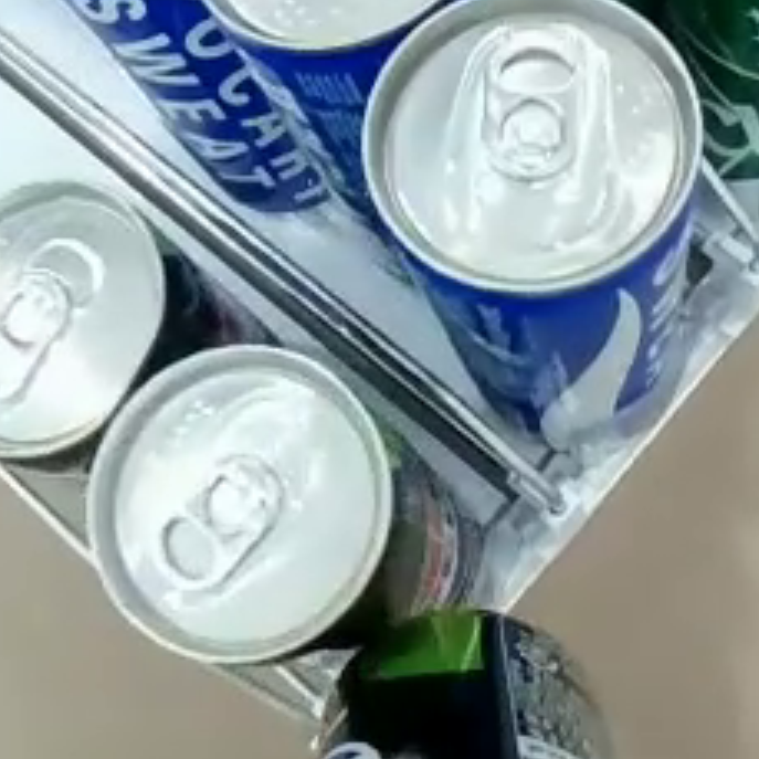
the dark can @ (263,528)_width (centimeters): 5.4
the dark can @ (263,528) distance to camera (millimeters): 191
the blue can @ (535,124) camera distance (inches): 6.9
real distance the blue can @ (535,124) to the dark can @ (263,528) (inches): 3.0
